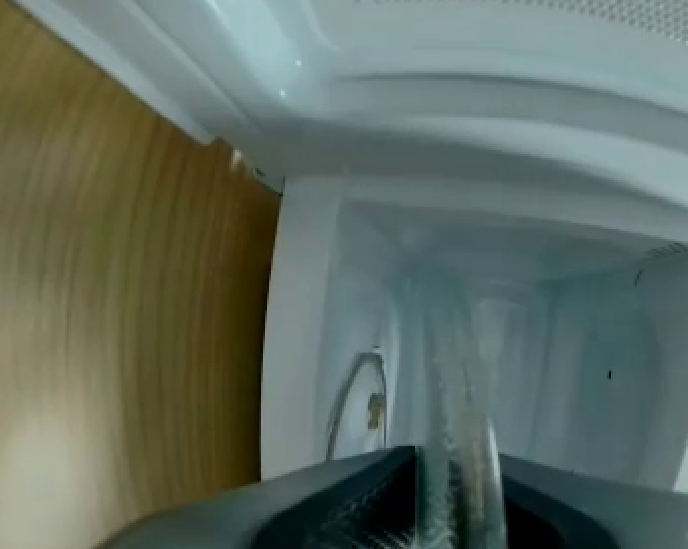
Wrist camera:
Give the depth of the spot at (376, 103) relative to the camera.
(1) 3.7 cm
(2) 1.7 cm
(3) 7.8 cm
(3) 7.8 cm
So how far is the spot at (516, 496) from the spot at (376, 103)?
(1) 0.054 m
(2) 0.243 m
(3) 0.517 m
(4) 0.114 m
(4) 0.114 m
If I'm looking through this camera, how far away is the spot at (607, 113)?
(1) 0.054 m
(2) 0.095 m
(1) 0.054 m
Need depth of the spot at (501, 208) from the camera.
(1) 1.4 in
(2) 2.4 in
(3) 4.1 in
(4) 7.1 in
(3) 4.1 in
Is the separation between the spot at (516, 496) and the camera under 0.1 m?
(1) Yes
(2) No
(1) Yes
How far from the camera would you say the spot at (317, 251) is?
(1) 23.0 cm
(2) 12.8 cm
(2) 12.8 cm
